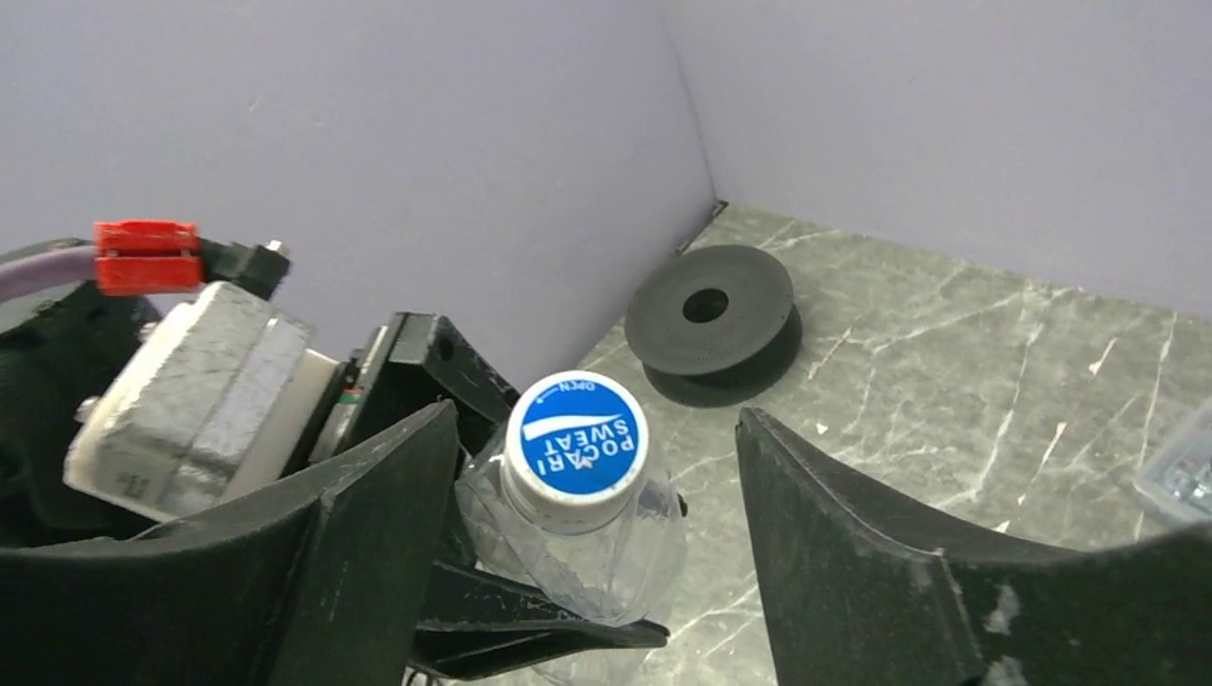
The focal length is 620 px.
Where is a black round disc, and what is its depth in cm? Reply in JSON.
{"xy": [709, 306], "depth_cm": 73.8}
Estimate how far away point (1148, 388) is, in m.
0.54
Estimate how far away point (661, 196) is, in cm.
87.2
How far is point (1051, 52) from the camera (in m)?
0.51
